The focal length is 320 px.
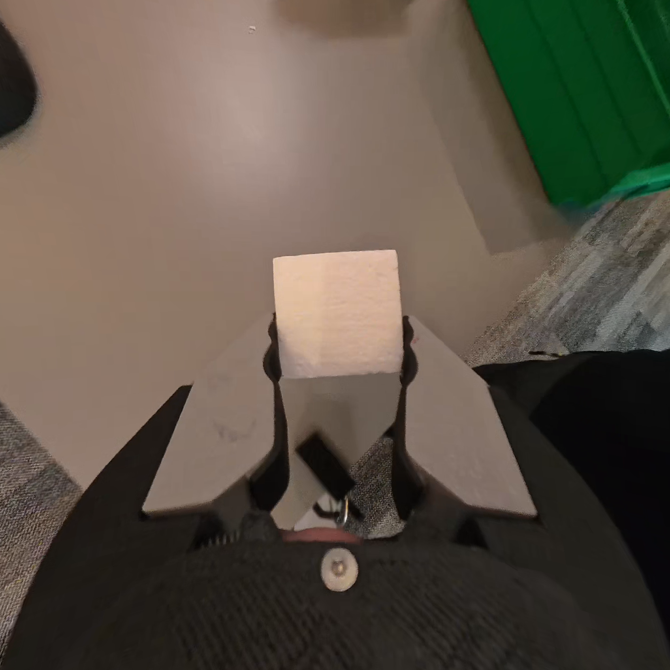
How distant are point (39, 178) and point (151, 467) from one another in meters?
0.228

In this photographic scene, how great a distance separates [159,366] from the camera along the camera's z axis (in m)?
0.197

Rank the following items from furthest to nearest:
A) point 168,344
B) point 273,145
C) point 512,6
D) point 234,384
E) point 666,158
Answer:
point 666,158 → point 512,6 → point 273,145 → point 168,344 → point 234,384

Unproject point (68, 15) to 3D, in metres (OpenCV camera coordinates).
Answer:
(-0.178, -0.212, 0.226)

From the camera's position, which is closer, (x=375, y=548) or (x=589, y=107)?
(x=375, y=548)

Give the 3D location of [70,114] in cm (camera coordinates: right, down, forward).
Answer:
(-16.9, -14.0, 21.4)

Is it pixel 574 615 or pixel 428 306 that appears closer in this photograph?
pixel 574 615

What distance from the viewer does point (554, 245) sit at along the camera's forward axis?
309 millimetres

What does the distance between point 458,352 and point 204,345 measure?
0.191 m

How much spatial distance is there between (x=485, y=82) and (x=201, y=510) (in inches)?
16.85

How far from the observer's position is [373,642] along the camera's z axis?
41mm

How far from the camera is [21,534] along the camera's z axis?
75.7cm

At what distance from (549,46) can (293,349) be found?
0.354 meters

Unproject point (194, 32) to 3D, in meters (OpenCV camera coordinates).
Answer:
(-0.104, -0.225, 0.250)

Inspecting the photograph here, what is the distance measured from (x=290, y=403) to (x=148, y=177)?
0.582 feet

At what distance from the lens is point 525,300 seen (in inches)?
51.75

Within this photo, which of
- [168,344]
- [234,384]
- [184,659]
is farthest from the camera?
[168,344]

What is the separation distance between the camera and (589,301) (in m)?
1.410

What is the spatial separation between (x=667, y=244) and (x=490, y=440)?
7.704ft

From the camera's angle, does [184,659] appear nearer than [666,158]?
Yes

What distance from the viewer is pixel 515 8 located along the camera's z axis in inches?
11.49

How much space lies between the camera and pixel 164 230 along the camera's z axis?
0.706 ft

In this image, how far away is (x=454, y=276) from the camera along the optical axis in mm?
271
